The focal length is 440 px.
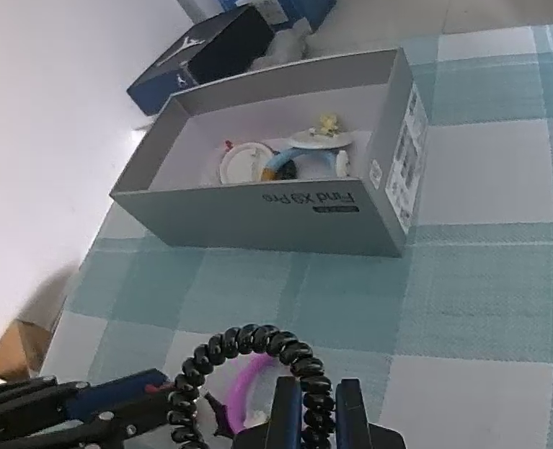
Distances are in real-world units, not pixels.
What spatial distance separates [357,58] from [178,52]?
1015mm

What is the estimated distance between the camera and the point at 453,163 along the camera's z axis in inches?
9.39

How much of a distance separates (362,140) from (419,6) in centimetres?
117.0

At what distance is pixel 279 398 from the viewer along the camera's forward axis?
0.106 meters

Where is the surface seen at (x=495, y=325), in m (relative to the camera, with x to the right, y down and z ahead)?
(0.096, 0.043, 0.175)

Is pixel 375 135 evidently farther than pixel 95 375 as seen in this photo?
No

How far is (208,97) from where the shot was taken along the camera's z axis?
313mm

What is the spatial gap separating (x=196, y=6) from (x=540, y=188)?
55.28 inches

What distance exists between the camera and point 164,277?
1.000 feet

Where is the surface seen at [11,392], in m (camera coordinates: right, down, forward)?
(-0.148, 0.086, 0.199)

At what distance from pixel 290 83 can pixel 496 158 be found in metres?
0.135

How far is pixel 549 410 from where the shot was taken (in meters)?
0.141

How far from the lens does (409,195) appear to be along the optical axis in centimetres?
22.9

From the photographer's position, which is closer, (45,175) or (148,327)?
(148,327)

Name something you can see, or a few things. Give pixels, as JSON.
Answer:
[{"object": "black spiral hair tie", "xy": [250, 397]}]

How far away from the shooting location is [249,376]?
0.222 metres

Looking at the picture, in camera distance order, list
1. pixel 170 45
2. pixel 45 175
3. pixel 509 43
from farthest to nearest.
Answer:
pixel 170 45, pixel 45 175, pixel 509 43

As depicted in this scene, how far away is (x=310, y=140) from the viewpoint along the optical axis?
11.03 inches
